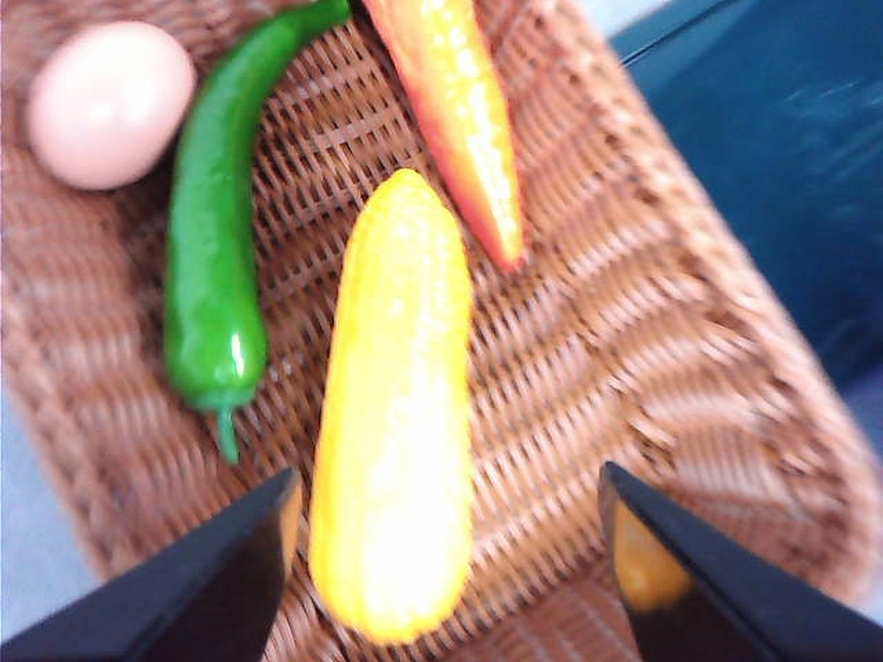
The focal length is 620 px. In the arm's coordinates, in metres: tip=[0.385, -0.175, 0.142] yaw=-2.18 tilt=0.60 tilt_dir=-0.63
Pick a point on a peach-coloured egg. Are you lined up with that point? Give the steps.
Peach-coloured egg: at (109, 104)
Spot straight below the gripper: (453, 482)
Gap right in the image ≈ -0.111 m
Gap up in the image ≈ 0.119 m
Image right, in the arm's axes = (cos(yaw), sin(yaw)) = (cos(-2.18), sin(-2.18)) = (-0.572, -0.820)
Image up, in the arm's axes = (-sin(yaw), cos(yaw)) = (0.820, -0.572)
Move = gap right × image right + gap up × image up = -0.111 × (-0.572, -0.820) + 0.119 × (0.820, -0.572) = (0.161, 0.023) m
Goal = tip + move = (0.385, -0.175) + (0.161, 0.023) = (0.546, -0.152) m
Distance to move = √(0.161² + 0.023²) = 0.163 m
Lined up (within 0.02 m)? 0.163 ≥ 0.02, so no
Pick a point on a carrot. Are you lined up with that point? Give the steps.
Carrot: at (455, 112)
Spot straight below the gripper: (453, 482)
Gap right in the image ≈ 0.001 m
Gap up in the image ≈ 0.120 m
Image right, in the arm's axes = (cos(yaw), sin(yaw)) = (cos(-2.18), sin(-2.18)) = (-0.572, -0.820)
Image up, in the arm's axes = (-sin(yaw), cos(yaw)) = (0.820, -0.572)
Move = gap right × image right + gap up × image up = 0.001 × (-0.572, -0.820) + 0.120 × (0.820, -0.572) = (0.098, -0.069) m
Goal = tip + move = (0.385, -0.175) + (0.098, -0.069) = (0.483, -0.244) m
Distance to move = √(0.098² + (-0.069)²) = 0.120 m
Lined up (within 0.02 m)? 0.120 ≥ 0.02, so no
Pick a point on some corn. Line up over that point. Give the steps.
Corn: at (393, 415)
Spot straight below the gripper: (453, 482)
Gap right in the image ≈ -0.018 m
Gap up in the image ≈ 0.018 m
Image right, in the arm's axes = (cos(yaw), sin(yaw)) = (cos(-2.18), sin(-2.18)) = (-0.572, -0.820)
Image up, in the arm's axes = (-sin(yaw), cos(yaw)) = (0.820, -0.572)
Move = gap right × image right + gap up × image up = -0.018 × (-0.572, -0.820) + 0.018 × (0.820, -0.572) = (0.025, 0.004) m
Goal = tip + move = (0.385, -0.175) + (0.025, 0.004) = (0.410, -0.171) m
Distance to move = √(0.025² + 0.004²) = 0.025 m
Lined up before the move (within 0.02 m)? 0.025 ≥ 0.02, so no
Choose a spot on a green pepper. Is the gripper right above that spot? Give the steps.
Green pepper: at (209, 264)
Spot straight below the gripper: (453, 482)
Gap right in the image ≈ -0.078 m
Gap up in the image ≈ 0.069 m
Image right, in the arm's axes = (cos(yaw), sin(yaw)) = (cos(-2.18), sin(-2.18)) = (-0.572, -0.820)
Image up, in the arm's axes = (-sin(yaw), cos(yaw)) = (0.820, -0.572)
Move = gap right × image right + gap up × image up = -0.078 × (-0.572, -0.820) + 0.069 × (0.820, -0.572) = (0.101, 0.024) m
Goal = tip + move = (0.385, -0.175) + (0.101, 0.024) = (0.486, -0.151) m
Distance to move = √(0.101² + 0.024²) = 0.104 m
Lined up (within 0.02 m)? 0.104 ≥ 0.02, so no
